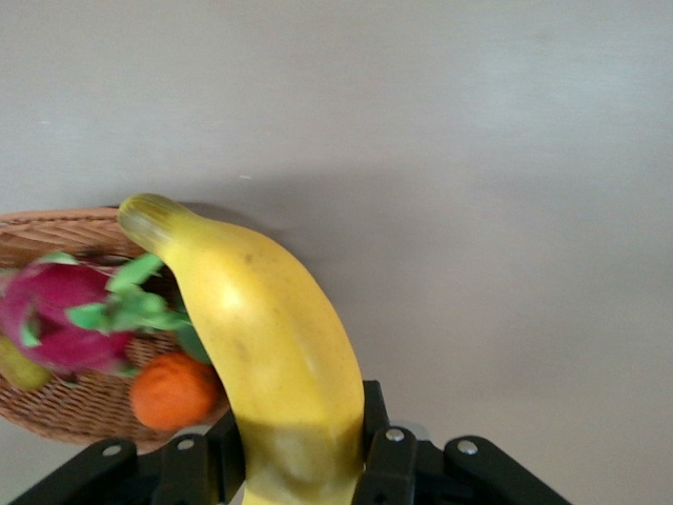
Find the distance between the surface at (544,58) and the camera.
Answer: about 31.4 cm
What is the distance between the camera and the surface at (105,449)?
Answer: about 10.9 cm
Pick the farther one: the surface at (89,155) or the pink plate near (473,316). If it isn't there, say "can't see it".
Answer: can't see it
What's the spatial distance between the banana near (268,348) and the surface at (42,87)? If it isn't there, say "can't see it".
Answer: about 42.7 cm
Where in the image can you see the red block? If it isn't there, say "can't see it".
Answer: can't see it
